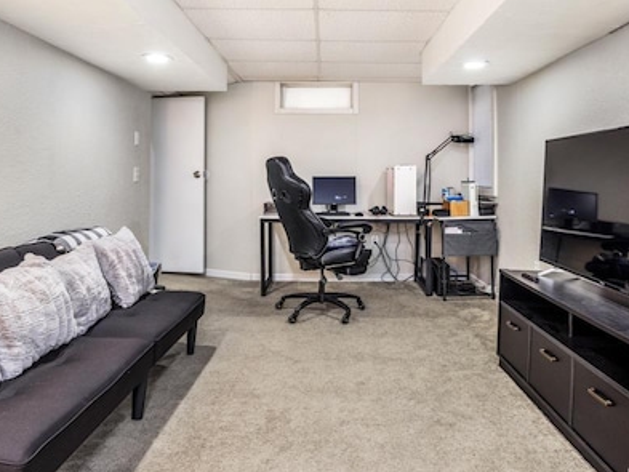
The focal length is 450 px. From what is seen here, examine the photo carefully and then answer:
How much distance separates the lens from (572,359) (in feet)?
5.97

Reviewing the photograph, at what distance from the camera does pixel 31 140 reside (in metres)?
2.76

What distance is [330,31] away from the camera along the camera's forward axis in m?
3.30

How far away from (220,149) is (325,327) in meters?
2.59

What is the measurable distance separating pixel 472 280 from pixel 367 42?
2618 mm

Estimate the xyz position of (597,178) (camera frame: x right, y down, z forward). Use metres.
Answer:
(1.35, -0.27, 2.07)

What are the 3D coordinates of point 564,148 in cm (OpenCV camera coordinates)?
(136, -48, 238)

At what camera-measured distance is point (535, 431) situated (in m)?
1.93

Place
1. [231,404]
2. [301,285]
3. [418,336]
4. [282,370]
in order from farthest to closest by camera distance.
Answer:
[301,285], [418,336], [282,370], [231,404]

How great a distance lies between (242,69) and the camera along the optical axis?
14.5 feet

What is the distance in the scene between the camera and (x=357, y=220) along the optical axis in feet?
14.4

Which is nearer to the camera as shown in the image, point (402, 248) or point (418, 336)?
point (418, 336)

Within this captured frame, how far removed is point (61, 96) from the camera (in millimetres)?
3062

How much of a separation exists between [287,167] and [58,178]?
61.0 inches

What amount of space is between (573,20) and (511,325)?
1.64 m

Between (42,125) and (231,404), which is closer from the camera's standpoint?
(231,404)

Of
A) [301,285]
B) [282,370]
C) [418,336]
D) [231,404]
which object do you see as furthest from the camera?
[301,285]

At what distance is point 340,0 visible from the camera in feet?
9.09

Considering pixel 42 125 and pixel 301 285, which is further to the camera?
pixel 301 285

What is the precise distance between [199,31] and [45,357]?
2545 millimetres

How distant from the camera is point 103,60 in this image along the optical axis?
3.31 meters

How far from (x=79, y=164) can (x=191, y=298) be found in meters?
1.38

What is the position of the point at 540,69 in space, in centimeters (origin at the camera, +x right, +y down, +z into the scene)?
(168, -123, 325)
